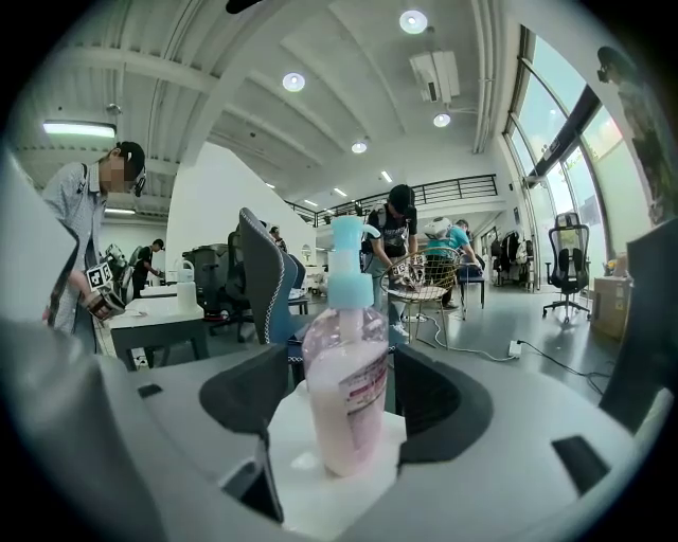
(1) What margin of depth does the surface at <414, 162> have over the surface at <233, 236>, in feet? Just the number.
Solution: 11.8
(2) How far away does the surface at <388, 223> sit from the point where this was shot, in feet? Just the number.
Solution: 4.0
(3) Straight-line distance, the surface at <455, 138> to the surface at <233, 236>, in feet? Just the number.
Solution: 22.2
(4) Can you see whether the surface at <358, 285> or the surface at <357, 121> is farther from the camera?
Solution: surface at <357, 121>
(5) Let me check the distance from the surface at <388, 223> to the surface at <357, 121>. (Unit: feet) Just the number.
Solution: 18.2
